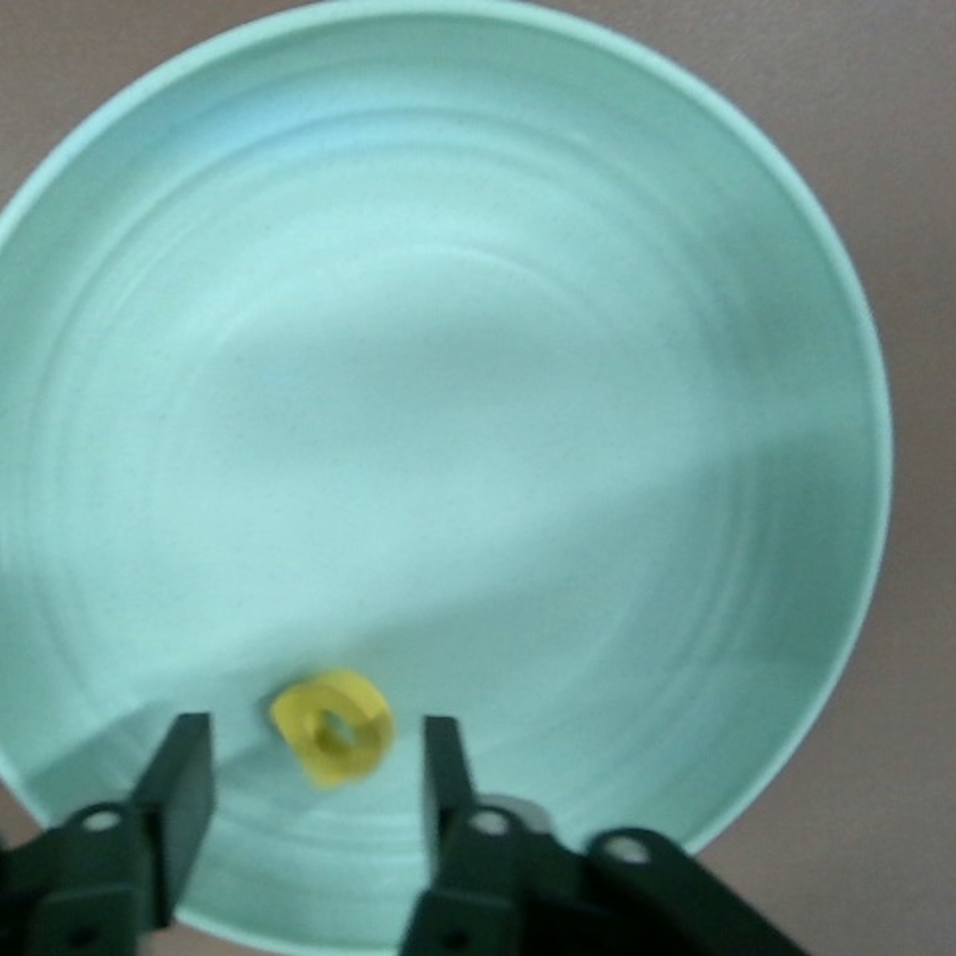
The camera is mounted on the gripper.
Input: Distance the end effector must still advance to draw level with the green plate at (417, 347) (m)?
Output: 0.016 metres
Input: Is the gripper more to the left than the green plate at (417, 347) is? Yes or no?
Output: Yes
